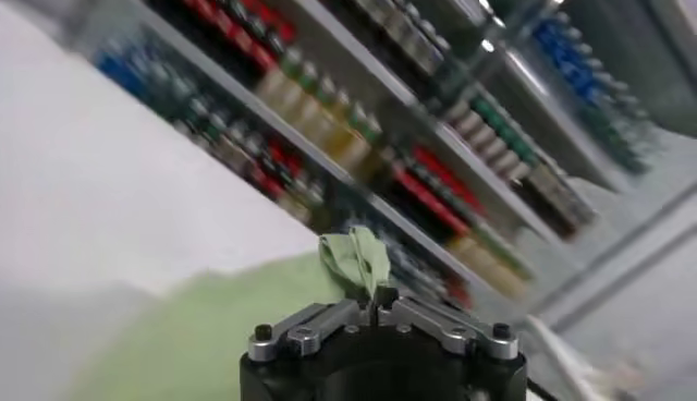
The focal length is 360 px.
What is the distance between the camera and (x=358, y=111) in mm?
1264

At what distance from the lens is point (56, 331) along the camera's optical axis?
0.24 meters

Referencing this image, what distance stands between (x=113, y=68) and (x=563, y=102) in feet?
5.15

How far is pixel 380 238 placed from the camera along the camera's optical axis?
1.46m

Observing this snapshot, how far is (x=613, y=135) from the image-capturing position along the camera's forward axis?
139.6 centimetres

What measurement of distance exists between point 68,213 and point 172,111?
0.98m

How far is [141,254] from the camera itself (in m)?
0.33

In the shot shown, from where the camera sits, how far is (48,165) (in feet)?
1.08

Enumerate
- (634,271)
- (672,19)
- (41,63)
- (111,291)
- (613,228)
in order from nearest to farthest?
(111,291) → (41,63) → (672,19) → (613,228) → (634,271)

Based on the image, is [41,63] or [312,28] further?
[312,28]

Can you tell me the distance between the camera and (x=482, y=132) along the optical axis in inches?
51.96

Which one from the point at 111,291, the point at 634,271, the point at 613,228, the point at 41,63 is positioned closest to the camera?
the point at 111,291

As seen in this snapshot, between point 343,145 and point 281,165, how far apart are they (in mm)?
235

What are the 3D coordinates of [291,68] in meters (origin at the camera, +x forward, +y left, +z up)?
(1.164, 0.193, 0.437)

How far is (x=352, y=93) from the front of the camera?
4.898ft

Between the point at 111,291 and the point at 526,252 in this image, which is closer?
the point at 111,291

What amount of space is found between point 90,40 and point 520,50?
141.6 centimetres

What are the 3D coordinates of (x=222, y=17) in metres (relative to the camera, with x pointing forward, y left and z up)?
(1.078, 0.388, 0.559)

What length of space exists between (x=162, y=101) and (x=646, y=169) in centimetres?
187.2

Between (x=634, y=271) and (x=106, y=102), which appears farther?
(x=634, y=271)

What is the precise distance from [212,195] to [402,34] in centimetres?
95.3

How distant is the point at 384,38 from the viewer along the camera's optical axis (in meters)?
1.19

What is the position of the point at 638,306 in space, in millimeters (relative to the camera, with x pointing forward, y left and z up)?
(2453, -2003, -725)
